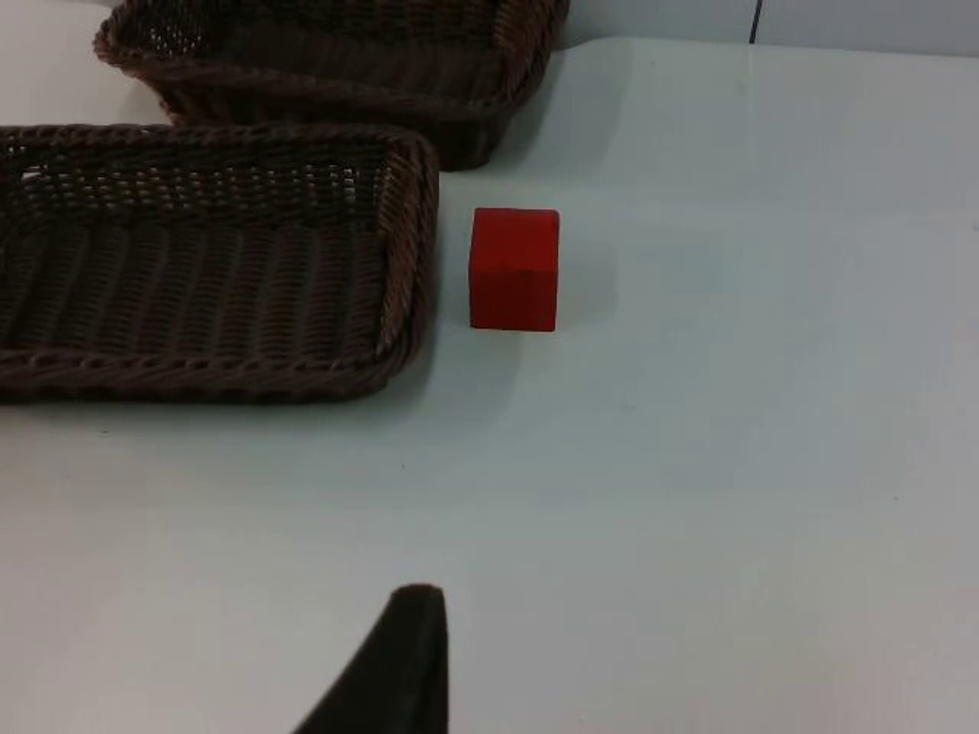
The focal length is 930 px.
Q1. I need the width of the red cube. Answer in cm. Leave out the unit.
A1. 4.7

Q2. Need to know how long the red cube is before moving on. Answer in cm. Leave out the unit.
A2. 6.6

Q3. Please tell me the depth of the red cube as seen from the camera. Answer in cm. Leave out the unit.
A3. 48.8

